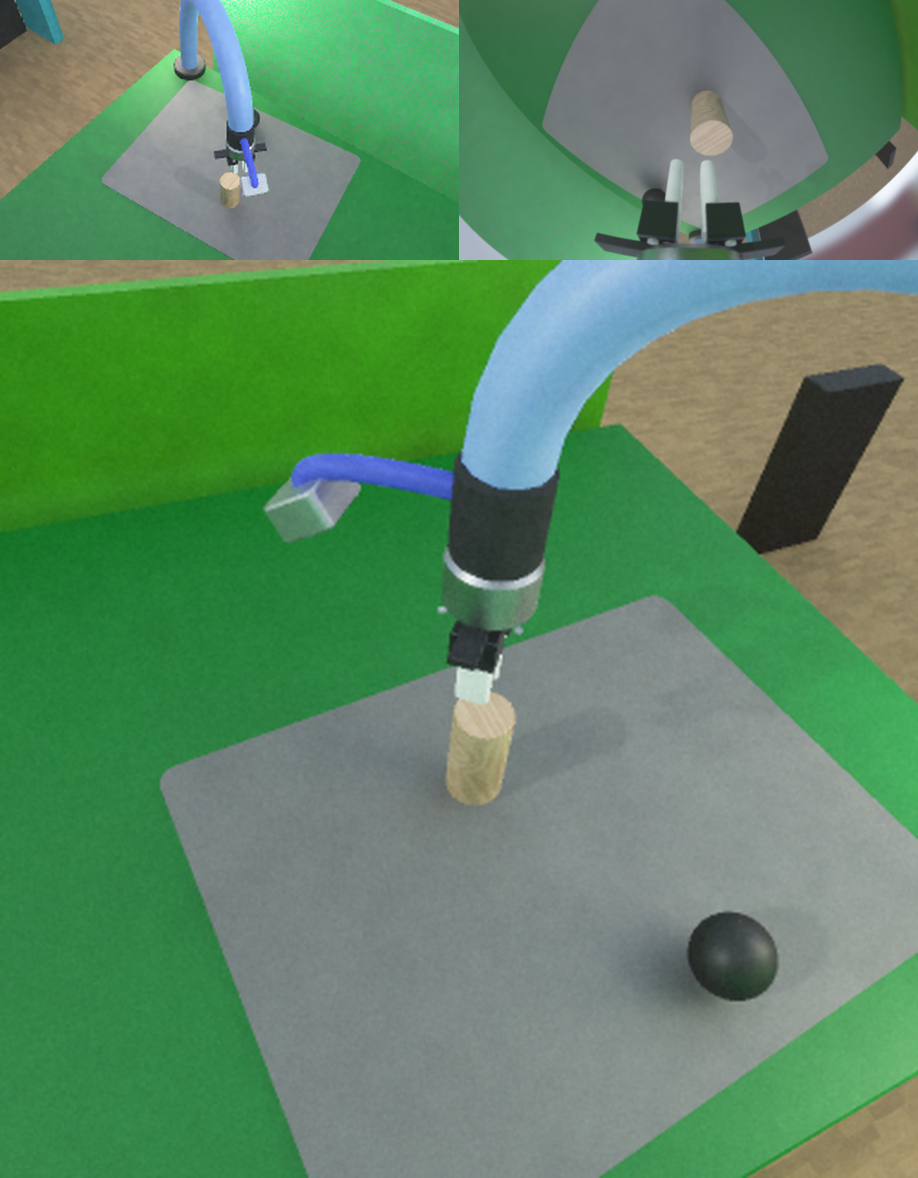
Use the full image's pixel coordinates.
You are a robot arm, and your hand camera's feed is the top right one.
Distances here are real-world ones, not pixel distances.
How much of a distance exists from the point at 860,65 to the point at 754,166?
0.292m

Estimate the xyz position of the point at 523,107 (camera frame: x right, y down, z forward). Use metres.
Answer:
(-0.367, -0.052, 0.264)

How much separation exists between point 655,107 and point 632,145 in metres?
0.091

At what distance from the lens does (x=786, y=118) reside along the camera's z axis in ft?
0.850

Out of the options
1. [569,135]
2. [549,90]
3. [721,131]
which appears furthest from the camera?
[569,135]

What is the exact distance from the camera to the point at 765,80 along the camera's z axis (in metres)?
0.228

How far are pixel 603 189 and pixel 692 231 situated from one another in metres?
0.348

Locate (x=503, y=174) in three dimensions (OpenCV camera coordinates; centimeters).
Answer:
(-51.9, 12.7, 28.2)

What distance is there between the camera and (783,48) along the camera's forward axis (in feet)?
0.666

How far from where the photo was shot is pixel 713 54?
214 millimetres

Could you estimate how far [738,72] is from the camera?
0.225m

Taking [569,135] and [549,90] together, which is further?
[569,135]

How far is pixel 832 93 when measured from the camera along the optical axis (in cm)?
22.8

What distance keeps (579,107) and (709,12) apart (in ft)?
0.825

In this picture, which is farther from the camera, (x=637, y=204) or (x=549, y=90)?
(x=637, y=204)

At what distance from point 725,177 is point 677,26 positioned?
0.916 ft

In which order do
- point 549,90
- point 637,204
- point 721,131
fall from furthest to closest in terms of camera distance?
1. point 637,204
2. point 549,90
3. point 721,131

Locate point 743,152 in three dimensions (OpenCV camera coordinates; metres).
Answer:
(0.096, 0.039, 0.298)

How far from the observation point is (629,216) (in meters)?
0.582

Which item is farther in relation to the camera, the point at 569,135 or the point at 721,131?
the point at 569,135

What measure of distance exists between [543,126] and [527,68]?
127 millimetres

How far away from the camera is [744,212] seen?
406 mm

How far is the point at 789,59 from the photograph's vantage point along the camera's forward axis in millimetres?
210
